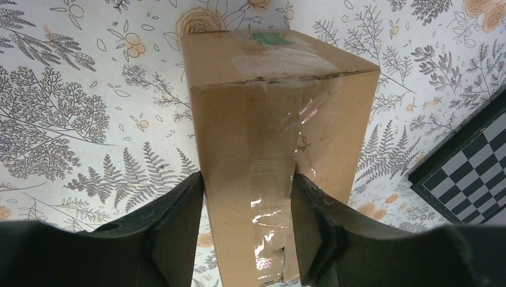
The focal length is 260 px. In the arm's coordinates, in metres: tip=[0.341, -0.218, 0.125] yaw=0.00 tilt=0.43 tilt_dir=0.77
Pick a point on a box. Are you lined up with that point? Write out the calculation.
Box: pixel (281, 89)
Going straight down, the gripper lands at: (250, 178)
Gap right in the picture ≈ 0.012 m
Gap up in the picture ≈ 0.056 m
Picture right, in the arm's axes = (cos(yaw), sin(yaw)) = (cos(0.00), sin(0.00)) = (1.000, 0.000)
Picture up, in the arm's axes = (-sin(yaw), cos(yaw)) = (0.000, 1.000)
Move = gap right × picture right + gap up × picture up = 0.012 × (1.000, 0.000) + 0.056 × (0.000, 1.000) = (0.012, 0.056) m
Goal = tip + move = (0.341, -0.218) + (0.012, 0.056) = (0.353, -0.162) m
Length of the move = √(0.012² + 0.056²) = 0.057 m
Lined up (within 0.02 m)? 0.057 ≥ 0.02, so no
